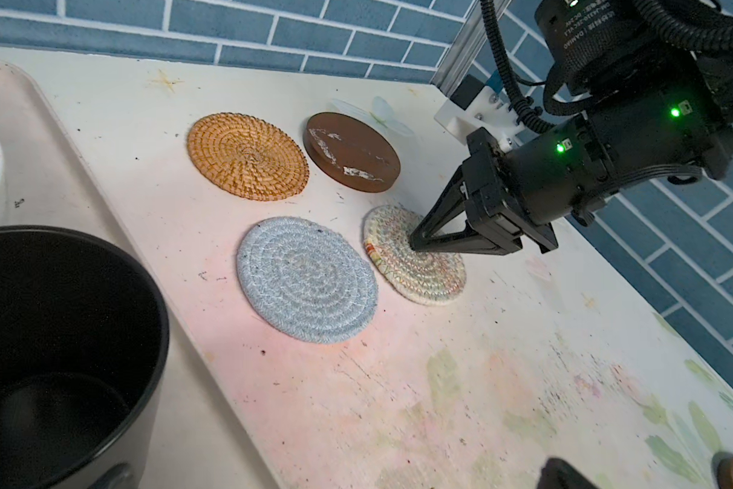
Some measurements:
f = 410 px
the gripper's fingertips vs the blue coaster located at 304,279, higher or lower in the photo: lower
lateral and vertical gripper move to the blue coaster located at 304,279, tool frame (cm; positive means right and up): (-2.0, -6.7)
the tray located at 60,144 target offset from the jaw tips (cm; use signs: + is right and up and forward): (-18.8, +1.8, +22.3)
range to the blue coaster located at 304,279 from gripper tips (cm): 20.3
